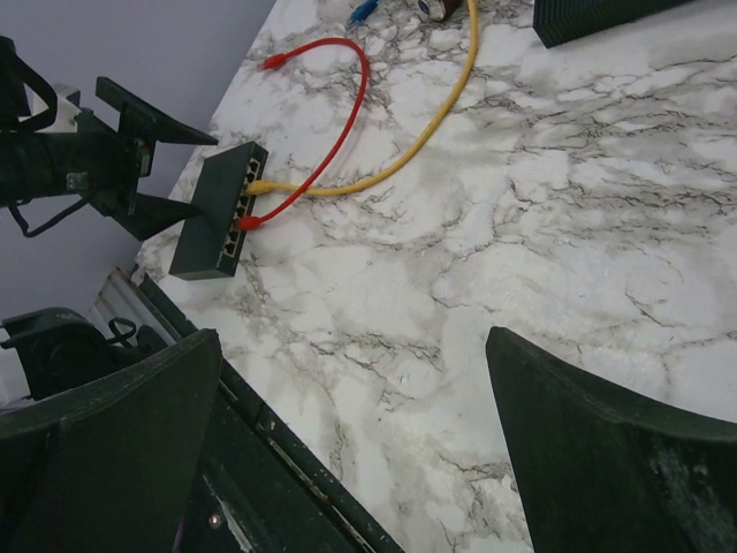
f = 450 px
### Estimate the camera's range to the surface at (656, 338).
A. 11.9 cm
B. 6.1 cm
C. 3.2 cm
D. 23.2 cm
D.

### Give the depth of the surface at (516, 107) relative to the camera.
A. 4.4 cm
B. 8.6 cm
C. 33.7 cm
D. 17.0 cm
C.

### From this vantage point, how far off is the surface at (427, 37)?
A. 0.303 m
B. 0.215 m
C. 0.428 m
C.

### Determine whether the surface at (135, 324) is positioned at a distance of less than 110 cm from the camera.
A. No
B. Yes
B.

